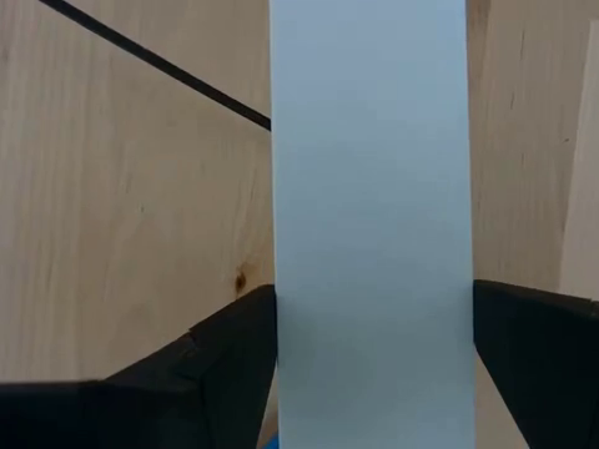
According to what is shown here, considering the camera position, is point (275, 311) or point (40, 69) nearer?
point (275, 311)

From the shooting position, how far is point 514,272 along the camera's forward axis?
14.8 cm

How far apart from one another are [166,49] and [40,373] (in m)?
0.12

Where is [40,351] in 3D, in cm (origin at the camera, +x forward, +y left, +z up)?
(14.8, 8.9, -4.4)

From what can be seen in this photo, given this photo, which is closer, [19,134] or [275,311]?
[275,311]

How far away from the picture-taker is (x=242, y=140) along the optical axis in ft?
0.48

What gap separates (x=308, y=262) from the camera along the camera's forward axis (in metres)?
0.10

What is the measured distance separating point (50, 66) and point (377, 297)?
136 millimetres

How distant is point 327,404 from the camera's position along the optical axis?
0.10m

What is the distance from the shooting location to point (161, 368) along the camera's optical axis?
64 millimetres

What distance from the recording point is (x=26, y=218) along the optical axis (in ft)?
0.49

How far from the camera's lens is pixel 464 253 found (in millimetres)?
100

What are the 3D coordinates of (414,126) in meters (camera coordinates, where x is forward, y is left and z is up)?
(0.102, -0.030, 0.025)

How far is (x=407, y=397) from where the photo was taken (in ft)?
0.34

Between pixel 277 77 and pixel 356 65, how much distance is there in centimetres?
2.1

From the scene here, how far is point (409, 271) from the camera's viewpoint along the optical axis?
0.10 m

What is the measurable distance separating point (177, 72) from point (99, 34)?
2.9cm

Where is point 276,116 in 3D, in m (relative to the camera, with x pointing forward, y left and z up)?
(0.106, 0.006, 0.028)

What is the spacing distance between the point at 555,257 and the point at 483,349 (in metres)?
0.08

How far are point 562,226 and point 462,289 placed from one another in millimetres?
79
